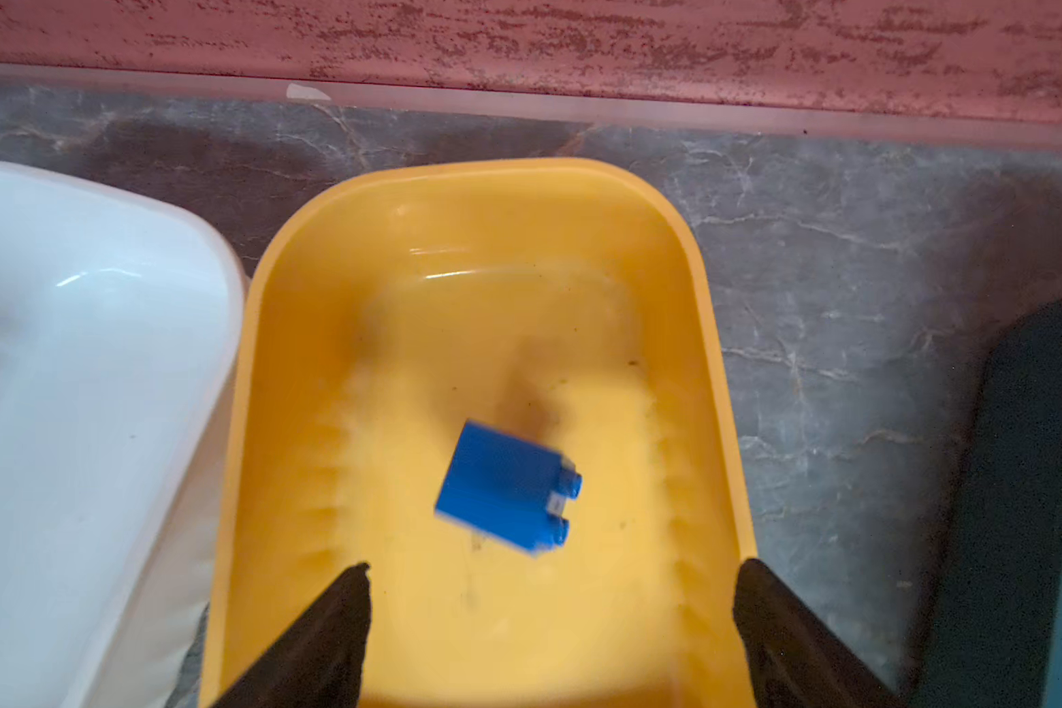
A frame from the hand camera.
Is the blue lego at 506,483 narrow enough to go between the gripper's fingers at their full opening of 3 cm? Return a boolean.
false

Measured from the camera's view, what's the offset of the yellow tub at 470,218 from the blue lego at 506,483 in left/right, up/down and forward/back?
1.8 cm left, then 9.8 cm up, then 2.5 cm forward

